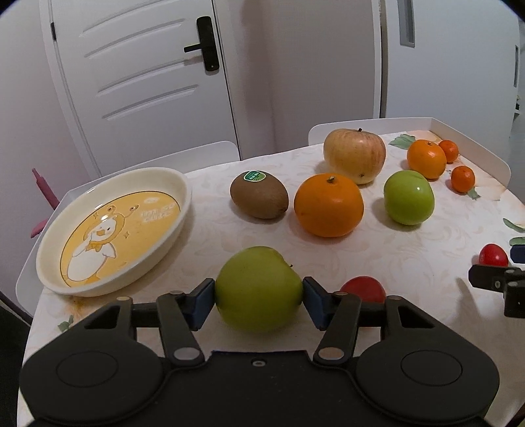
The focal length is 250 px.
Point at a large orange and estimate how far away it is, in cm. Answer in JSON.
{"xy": [328, 206], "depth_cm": 18.7}
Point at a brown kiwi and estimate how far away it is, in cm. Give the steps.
Position in the image: (258, 193)
Edge pixels: (230, 194), (287, 194)
Size in the image = 287 − 230 = 57 px
True size ≈ 5.6 cm
Depth = focal length × true size ÷ size in the image = 250 × 5.6 ÷ 57 = 24.6 cm
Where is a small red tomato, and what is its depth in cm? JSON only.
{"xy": [367, 288], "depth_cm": 14.3}
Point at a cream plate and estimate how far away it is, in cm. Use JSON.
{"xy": [121, 227], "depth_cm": 25.3}
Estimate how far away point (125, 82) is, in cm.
85.4
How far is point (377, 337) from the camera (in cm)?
13.7
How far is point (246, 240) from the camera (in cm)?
22.3
